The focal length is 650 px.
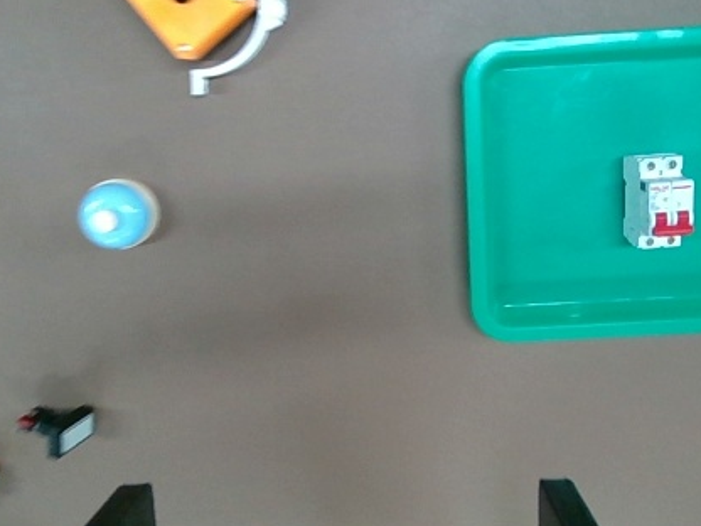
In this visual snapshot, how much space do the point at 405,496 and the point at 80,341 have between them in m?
0.361

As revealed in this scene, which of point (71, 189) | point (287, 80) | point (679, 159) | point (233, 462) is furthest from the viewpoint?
point (233, 462)

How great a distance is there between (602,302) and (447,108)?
0.229 meters

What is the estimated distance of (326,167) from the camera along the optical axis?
0.588m

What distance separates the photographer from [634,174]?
537 millimetres

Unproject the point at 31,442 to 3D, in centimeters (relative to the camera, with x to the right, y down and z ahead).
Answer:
(-32.9, 18.5, 69.1)

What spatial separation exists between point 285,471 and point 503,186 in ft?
1.184

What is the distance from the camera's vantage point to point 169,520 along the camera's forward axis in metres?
0.703

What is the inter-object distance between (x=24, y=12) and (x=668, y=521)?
30.82 inches

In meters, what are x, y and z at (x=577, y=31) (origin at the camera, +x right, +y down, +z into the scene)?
(0.192, -0.196, 0.536)

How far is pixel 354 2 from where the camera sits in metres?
0.547

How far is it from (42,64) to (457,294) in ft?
1.390

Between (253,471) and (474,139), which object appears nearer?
(474,139)

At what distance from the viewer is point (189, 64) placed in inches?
22.60

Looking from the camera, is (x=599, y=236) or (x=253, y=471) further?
(x=253, y=471)

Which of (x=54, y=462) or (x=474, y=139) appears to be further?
(x=54, y=462)

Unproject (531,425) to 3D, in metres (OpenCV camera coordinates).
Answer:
(0.180, 0.161, 0.638)

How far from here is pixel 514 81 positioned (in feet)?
1.814

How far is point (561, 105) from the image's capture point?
555mm

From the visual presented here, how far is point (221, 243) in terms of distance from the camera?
615mm

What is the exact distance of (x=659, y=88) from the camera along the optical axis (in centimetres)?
54.3

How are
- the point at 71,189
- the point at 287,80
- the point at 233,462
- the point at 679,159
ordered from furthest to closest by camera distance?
the point at 233,462
the point at 71,189
the point at 287,80
the point at 679,159

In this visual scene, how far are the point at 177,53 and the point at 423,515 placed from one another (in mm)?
502
